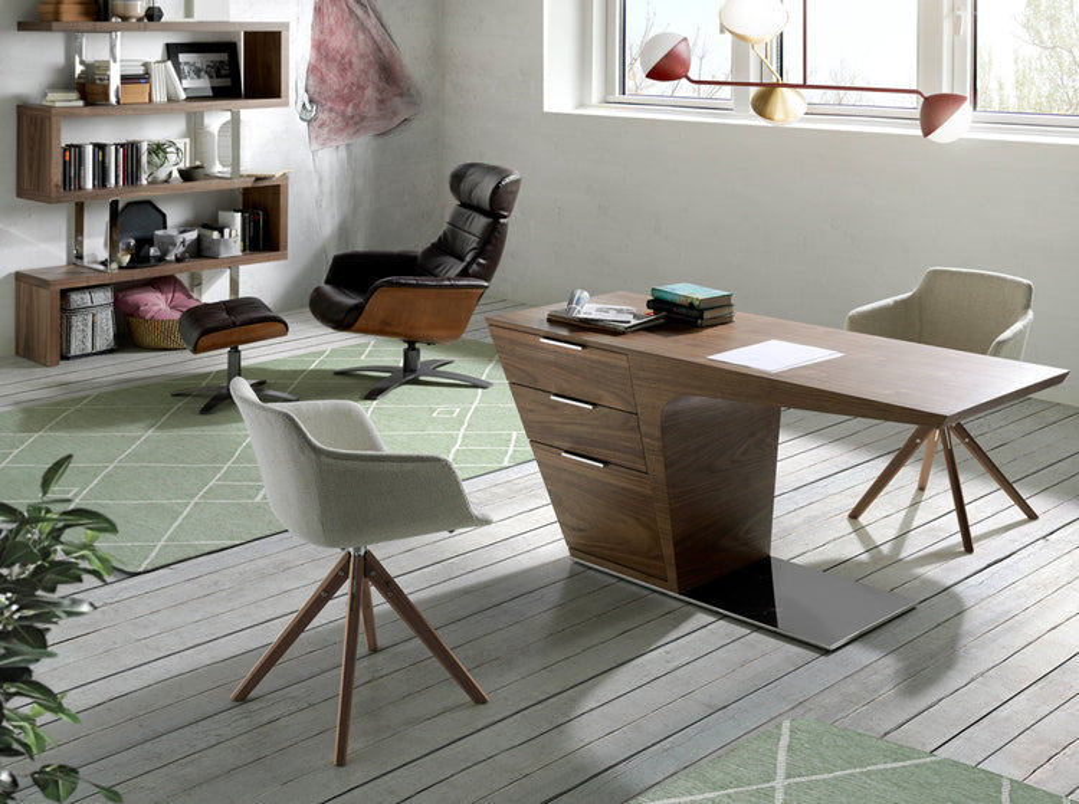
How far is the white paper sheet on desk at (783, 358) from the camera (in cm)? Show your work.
Endpoints: (707, 356), (842, 356)
Physical size ~ 36.6 cm
Apparent size = 842 - 707 = 135 px
Focal length ~ 1350 px
Distance from the camera = focal length * physical size / apparent size = 1350 * 36.6 / 135 = 366.0 cm
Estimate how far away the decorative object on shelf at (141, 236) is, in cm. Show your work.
Endpoints: (142, 199), (142, 264)
Physical size ~ 33.6 cm
Apparent size = 264 - 199 = 65 px
Distance from the camera = focal length * physical size / apparent size = 1350 * 33.6 / 65 = 697.8 cm
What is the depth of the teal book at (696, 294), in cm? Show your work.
Endpoints: (653, 288), (731, 304)
Physical size ~ 23.9 cm
Apparent size = sqrt((731 - 653)**2 + (304 - 288)**2) = 80 px
Distance from the camera = focal length * physical size / apparent size = 1350 * 23.9 / 80 = 403.3 cm
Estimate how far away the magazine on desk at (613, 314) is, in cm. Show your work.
Endpoints: (566, 303), (663, 322)
Physical size ~ 29.4 cm
Apparent size = sqrt((663 - 566)**2 + (322 - 303)**2) = 99 px
Distance from the camera = focal length * physical size / apparent size = 1350 * 29.4 / 99 = 400.9 cm
